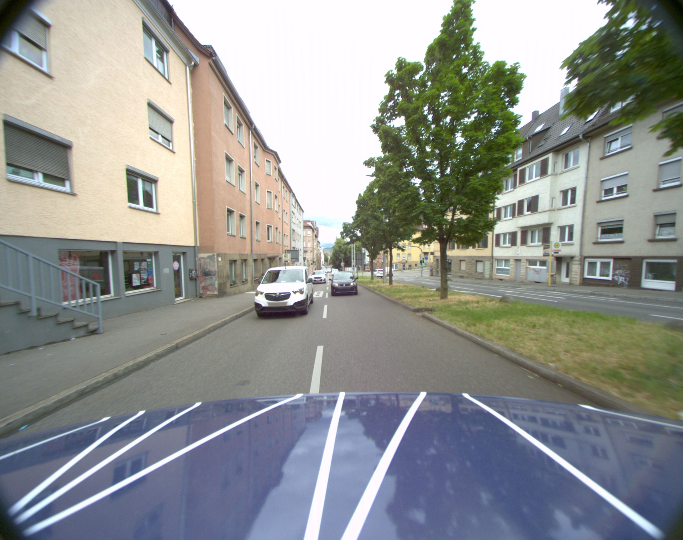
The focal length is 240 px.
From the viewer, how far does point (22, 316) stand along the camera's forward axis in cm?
453

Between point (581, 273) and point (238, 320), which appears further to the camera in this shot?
point (581, 273)

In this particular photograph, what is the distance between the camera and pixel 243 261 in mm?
16113

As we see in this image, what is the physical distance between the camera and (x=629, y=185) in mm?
15311

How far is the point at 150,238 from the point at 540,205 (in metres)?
28.0

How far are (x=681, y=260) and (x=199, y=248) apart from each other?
25590 mm

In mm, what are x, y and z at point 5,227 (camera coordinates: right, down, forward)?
(-7219, -967, 5126)

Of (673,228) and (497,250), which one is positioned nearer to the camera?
(673,228)

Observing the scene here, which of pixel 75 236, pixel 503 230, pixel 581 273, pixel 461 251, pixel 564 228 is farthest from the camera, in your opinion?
pixel 461 251

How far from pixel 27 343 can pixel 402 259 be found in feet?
255

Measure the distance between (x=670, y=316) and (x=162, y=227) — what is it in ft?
59.8

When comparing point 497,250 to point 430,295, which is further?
point 497,250

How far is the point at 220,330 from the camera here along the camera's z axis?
23.0ft

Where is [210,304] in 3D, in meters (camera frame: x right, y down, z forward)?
(-6.22, 1.47, 11.25)

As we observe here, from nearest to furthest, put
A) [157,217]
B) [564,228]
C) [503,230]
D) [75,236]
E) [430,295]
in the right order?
[75,236], [157,217], [430,295], [564,228], [503,230]

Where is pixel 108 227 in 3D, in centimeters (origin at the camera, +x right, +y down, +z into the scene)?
(-721, -138, 738)

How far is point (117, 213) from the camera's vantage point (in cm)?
767

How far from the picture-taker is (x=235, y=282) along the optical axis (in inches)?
564

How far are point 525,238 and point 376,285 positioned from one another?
632 inches

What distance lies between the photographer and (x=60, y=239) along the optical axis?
6.13 meters

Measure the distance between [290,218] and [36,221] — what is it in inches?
1169

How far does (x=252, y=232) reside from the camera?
56.9 feet

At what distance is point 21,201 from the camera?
17.7 ft
